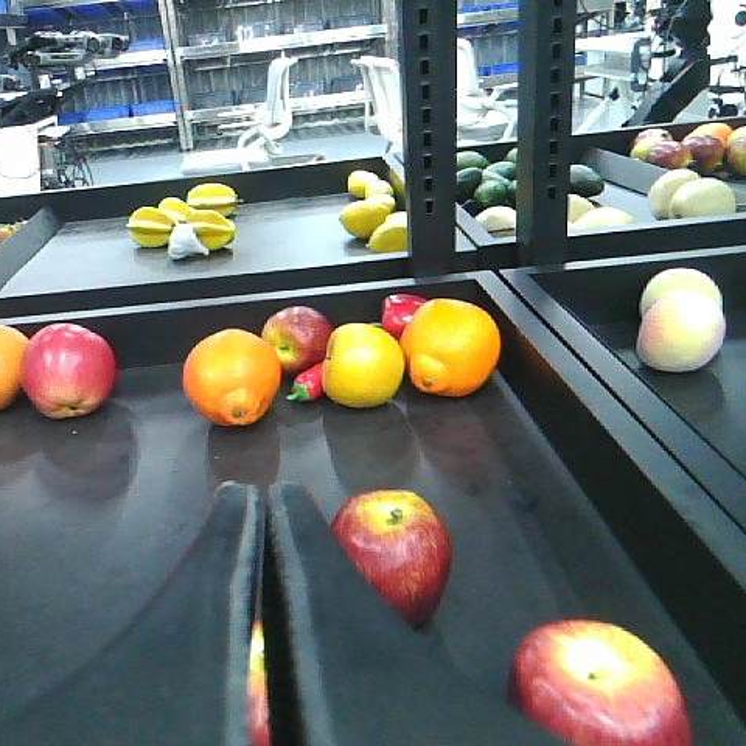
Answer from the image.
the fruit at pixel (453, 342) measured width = 8.9cm
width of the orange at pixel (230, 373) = 9.1cm
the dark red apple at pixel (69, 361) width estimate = 9.4cm
